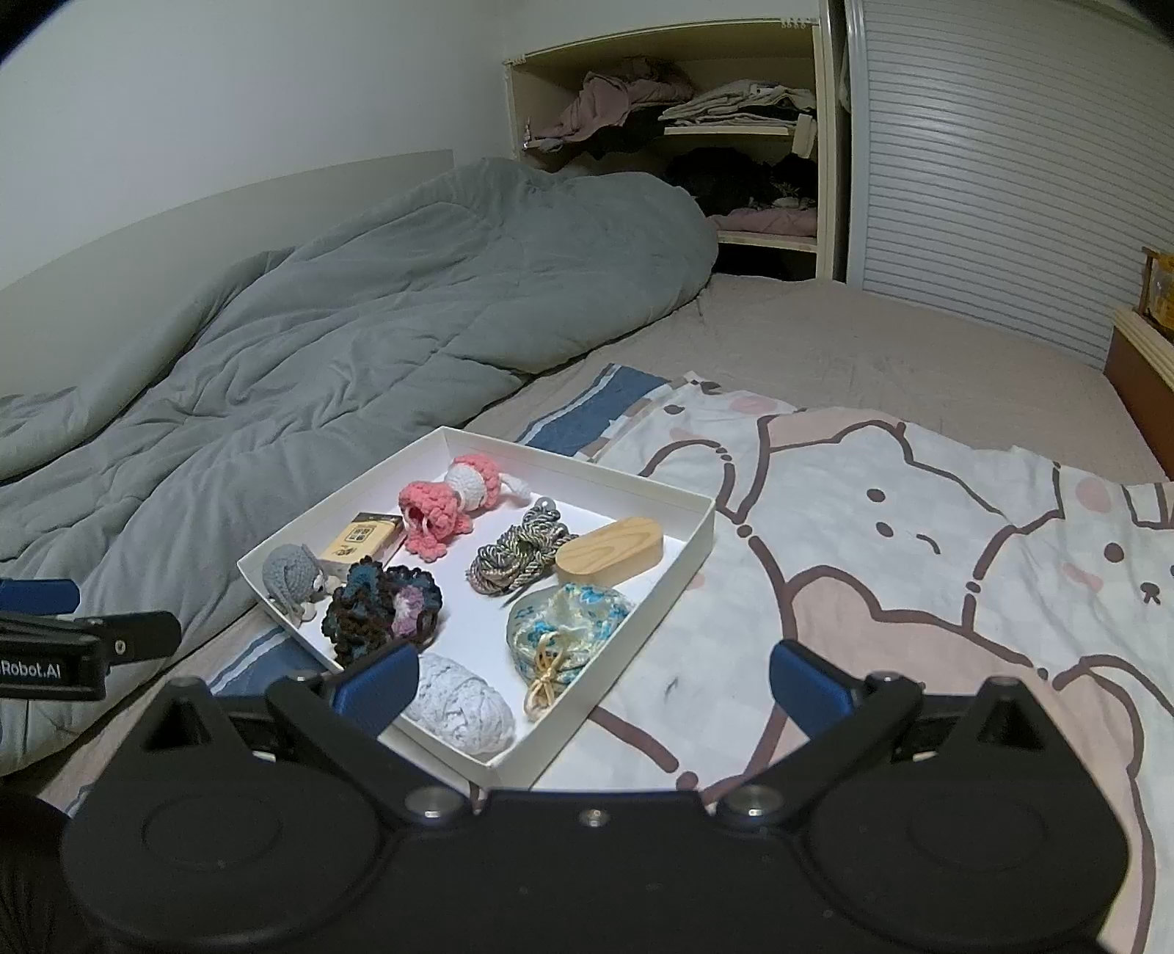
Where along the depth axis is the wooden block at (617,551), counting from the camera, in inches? approx. 16.3 in
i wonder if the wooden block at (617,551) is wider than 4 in no
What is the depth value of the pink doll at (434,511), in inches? approx. 17.3 in
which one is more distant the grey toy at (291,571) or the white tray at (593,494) the white tray
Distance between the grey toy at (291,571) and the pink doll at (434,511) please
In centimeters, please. approx. 13.2 cm
